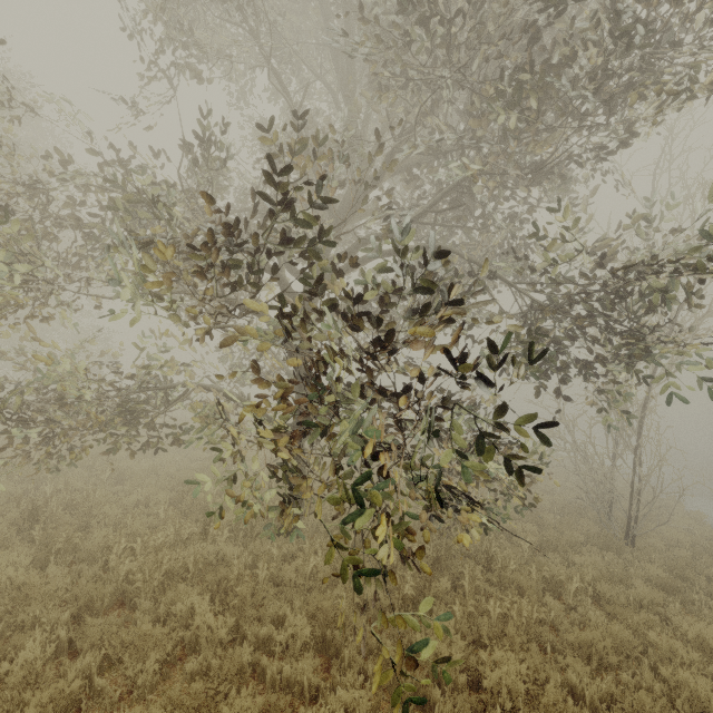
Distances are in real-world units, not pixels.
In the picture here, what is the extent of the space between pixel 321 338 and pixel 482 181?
3610 millimetres

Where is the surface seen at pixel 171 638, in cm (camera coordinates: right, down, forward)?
(-260, 395, 499)

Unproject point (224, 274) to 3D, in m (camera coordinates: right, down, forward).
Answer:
(-1.33, -0.82, 3.58)

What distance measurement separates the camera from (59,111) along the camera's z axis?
6039mm

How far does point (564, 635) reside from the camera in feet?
19.4

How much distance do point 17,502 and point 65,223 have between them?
5700 millimetres

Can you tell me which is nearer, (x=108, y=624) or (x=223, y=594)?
(x=108, y=624)

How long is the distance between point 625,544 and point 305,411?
1178cm

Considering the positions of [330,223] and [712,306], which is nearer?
[330,223]

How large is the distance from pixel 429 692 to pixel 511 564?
13.1 feet

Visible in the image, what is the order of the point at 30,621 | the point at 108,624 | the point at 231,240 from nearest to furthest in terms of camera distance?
the point at 231,240 → the point at 30,621 → the point at 108,624

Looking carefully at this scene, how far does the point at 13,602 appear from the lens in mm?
5152

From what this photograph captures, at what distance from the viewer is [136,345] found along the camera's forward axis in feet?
21.0

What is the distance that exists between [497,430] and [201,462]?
35.0ft

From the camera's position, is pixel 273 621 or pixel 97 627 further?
pixel 273 621

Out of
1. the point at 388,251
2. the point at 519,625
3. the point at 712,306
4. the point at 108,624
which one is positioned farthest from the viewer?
the point at 712,306

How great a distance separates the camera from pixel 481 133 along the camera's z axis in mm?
5535

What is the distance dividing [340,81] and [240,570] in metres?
11.2

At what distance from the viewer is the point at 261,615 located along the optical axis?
5473mm

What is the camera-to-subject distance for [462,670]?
510 centimetres

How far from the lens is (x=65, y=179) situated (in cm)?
617

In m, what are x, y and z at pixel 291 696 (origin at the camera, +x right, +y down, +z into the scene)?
(-0.81, 4.25, 4.45)

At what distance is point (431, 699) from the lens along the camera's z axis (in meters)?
4.42
